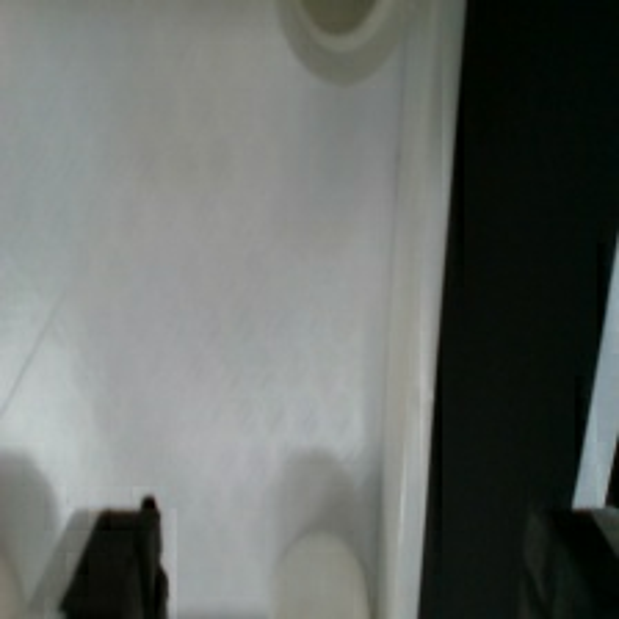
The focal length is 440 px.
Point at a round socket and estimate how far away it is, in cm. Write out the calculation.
Pixel: (327, 540)
Edges: (277, 574), (363, 574)
Apparent size = 363 - 277 = 86 px
Real size: about 2.8 cm
Distance from the camera = focal length * real size / apparent size = 440 * 2.8 / 86 = 14.3 cm
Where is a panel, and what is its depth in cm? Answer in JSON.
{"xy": [194, 277], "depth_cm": 12.7}
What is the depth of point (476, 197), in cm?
12.5
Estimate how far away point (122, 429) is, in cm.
13.6
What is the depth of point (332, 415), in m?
0.137
